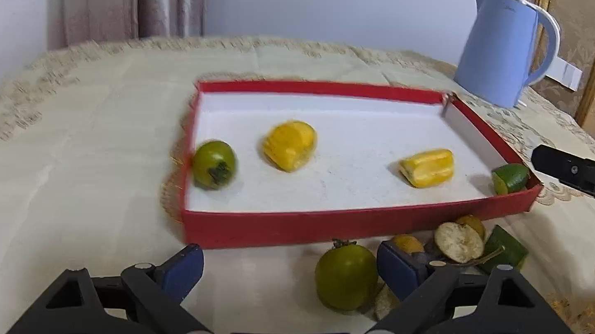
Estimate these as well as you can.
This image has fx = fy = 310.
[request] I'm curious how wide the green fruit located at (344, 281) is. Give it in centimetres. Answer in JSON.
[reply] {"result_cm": 3.4}
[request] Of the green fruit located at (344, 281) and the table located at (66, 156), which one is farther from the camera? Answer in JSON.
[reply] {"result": "table"}
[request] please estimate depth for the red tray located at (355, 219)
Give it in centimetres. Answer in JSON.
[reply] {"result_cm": 18.5}
